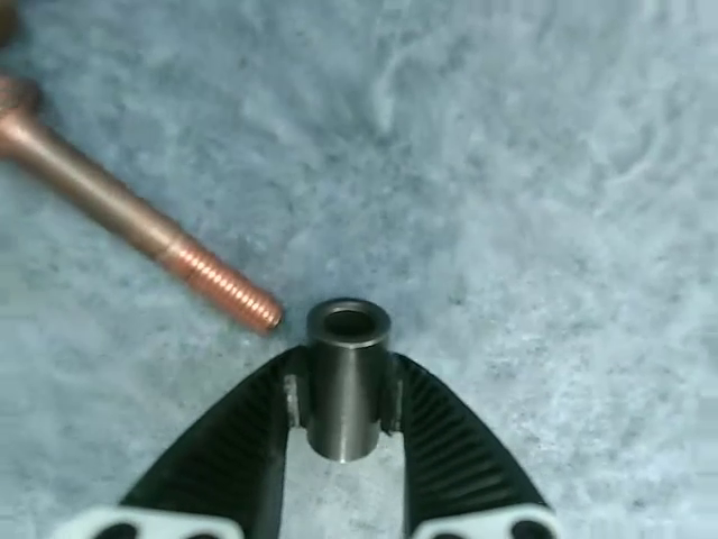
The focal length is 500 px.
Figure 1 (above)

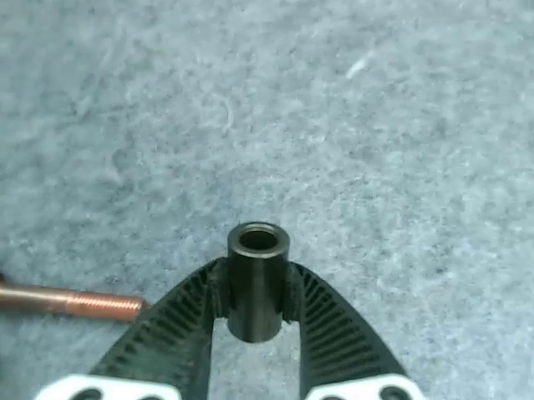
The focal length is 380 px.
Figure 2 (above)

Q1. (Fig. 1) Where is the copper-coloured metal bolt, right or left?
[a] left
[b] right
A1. a

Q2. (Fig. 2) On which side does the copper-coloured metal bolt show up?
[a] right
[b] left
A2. b

